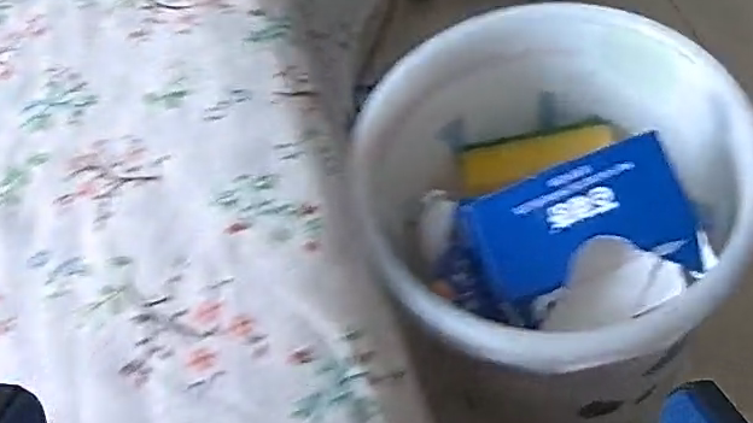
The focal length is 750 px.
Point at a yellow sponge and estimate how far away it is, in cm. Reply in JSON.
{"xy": [486, 165], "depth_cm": 40.4}
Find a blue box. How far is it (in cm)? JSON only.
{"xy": [527, 231], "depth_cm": 30.7}
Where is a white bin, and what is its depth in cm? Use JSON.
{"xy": [520, 68], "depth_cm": 38.5}
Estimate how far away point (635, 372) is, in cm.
32.3
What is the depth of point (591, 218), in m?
0.30
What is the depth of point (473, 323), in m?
0.27
